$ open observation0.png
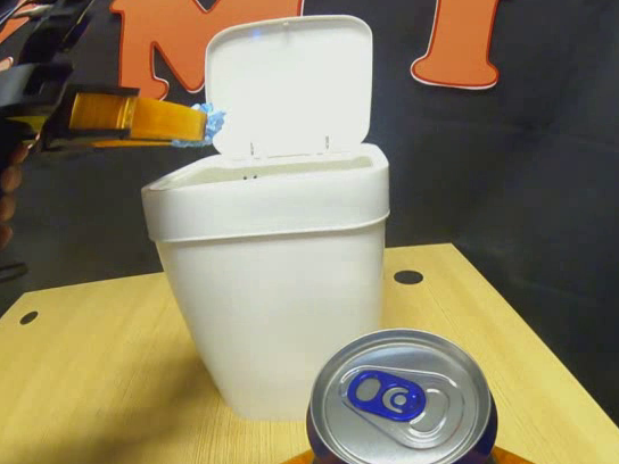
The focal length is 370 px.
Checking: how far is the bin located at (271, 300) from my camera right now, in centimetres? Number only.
25.3
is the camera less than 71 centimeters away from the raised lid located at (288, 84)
Yes
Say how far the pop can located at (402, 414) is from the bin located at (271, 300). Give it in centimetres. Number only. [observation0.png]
16.6
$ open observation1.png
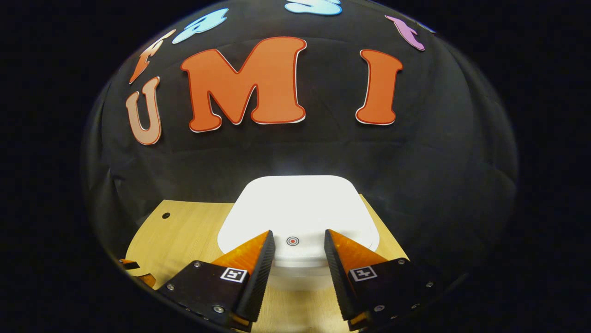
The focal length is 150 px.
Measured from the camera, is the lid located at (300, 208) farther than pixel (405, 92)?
No
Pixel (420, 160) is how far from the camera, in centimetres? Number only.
43.8
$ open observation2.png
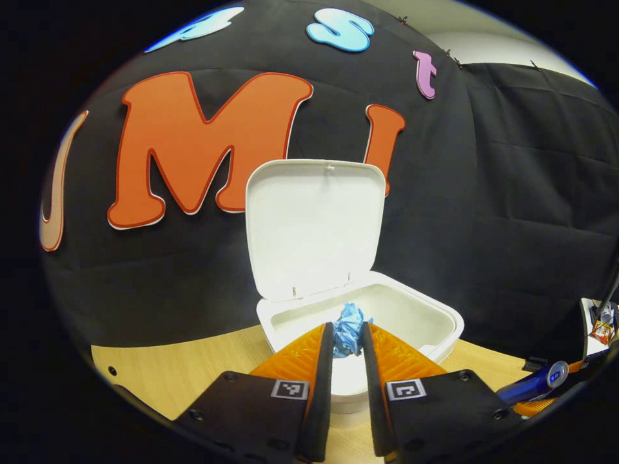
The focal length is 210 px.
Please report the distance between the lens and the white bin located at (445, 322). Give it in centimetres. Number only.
19.9
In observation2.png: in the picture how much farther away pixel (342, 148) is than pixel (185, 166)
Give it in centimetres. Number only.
16.1
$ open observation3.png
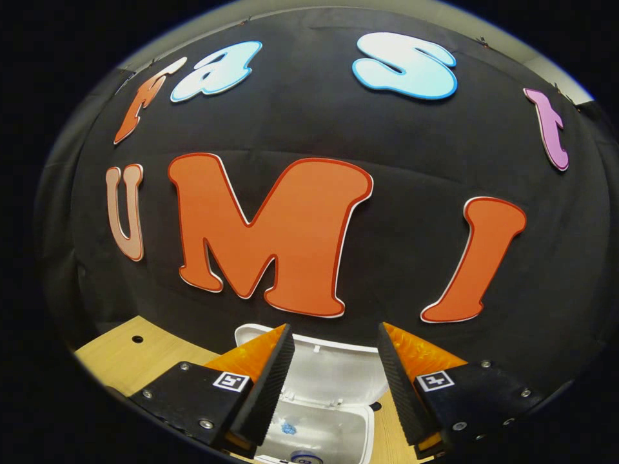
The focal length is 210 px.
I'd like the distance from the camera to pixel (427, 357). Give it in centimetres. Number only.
7.8
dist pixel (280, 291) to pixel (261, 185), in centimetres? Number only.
20.0
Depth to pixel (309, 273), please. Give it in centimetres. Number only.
31.8
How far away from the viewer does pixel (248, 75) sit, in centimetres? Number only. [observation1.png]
27.9
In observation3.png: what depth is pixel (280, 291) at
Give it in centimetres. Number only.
34.1
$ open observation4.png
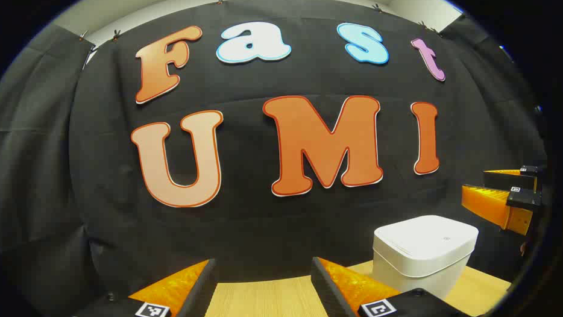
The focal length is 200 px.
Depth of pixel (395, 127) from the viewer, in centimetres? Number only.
56.5
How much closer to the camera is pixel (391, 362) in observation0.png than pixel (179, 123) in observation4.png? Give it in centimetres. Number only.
43.0
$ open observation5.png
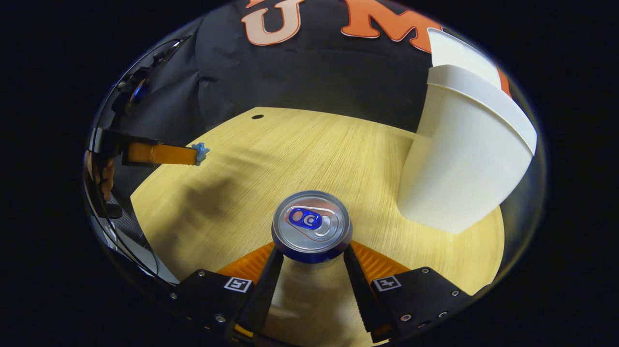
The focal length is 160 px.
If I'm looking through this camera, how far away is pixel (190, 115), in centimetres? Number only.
51.4
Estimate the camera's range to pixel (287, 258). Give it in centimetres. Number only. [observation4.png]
55.7
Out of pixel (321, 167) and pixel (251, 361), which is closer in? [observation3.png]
pixel (251, 361)
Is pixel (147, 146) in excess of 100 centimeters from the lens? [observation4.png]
No
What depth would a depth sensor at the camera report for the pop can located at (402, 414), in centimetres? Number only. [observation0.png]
9.6
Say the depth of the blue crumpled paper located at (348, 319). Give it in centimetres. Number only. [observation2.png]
13.9
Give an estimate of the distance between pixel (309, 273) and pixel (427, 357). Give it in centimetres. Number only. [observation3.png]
24.7
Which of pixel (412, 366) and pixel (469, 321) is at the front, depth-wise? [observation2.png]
pixel (412, 366)
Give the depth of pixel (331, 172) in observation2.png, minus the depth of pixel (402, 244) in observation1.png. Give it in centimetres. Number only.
-30.0
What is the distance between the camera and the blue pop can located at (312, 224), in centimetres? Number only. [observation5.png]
11.4
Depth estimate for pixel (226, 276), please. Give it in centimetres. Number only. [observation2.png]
41.0
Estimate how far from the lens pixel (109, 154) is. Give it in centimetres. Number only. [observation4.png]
49.5
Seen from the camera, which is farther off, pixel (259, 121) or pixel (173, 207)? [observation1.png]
pixel (173, 207)
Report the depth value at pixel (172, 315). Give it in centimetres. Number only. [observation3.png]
47.1
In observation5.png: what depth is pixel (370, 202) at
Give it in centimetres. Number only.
25.0
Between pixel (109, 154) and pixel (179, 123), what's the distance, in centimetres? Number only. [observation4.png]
31.7
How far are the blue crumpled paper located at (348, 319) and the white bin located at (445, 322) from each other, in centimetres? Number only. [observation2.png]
16.6
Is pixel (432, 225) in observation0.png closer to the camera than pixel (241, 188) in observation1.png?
No
